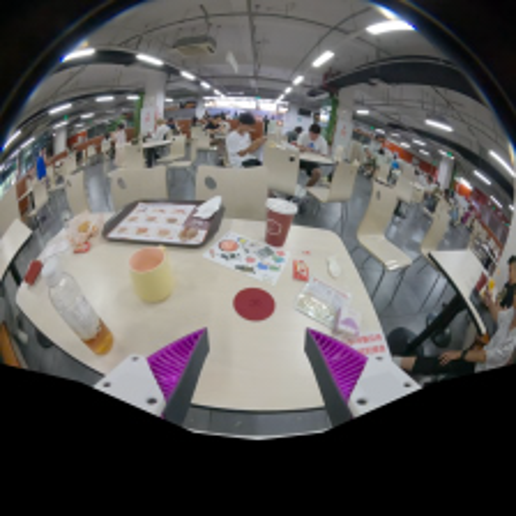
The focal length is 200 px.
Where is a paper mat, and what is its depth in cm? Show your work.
Position in the image: (243, 254)
Opposite edges: (214, 243), (283, 269)
Apparent span = √((283 - 214)² + (269 - 243)²) = 74 px
Real span ≈ 21.7 cm
Distance from the camera = focal length · real span / apparent span = 200 · 21.7 / 74 = 58.6 cm
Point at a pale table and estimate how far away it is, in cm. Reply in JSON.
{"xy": [231, 346], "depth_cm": 34.7}
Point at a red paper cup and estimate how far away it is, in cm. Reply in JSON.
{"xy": [279, 222], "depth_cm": 56.3}
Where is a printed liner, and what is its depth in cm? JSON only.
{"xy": [162, 224], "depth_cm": 62.7}
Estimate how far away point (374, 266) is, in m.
1.91
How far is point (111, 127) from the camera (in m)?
4.67
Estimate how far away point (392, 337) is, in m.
1.15
